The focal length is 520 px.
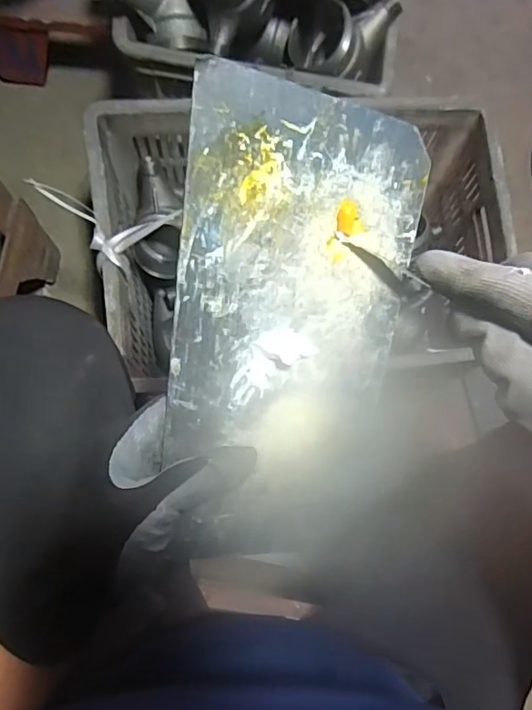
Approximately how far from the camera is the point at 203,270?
0.254 meters

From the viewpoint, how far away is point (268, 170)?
25.3cm

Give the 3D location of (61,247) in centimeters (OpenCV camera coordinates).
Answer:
(-29.1, -14.4, 84.2)

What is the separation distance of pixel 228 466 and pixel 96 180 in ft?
1.437

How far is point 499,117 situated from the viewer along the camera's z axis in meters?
0.941

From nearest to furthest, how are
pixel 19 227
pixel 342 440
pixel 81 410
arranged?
pixel 342 440, pixel 81 410, pixel 19 227

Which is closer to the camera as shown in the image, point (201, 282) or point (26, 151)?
point (201, 282)

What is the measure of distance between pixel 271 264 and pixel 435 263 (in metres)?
0.080

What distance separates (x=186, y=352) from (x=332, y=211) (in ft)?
0.318

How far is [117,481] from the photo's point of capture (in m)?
0.255

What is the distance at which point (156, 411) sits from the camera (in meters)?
0.266

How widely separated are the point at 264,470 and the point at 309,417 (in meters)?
0.039

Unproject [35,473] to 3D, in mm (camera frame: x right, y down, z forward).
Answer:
(-158, 86, 371)

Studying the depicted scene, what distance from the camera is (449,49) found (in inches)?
37.91

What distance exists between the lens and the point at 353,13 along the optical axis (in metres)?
0.658

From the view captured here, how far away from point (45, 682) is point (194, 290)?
213mm

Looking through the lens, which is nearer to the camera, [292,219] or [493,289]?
[493,289]

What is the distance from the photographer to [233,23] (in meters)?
0.642

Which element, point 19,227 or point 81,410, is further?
point 19,227

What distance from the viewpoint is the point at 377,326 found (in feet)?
0.945

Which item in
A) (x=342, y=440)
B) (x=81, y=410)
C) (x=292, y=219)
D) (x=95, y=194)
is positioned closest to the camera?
(x=292, y=219)

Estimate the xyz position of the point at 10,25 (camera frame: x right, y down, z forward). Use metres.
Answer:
(-0.324, -0.413, 0.820)

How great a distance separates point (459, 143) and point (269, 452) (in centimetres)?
58.0
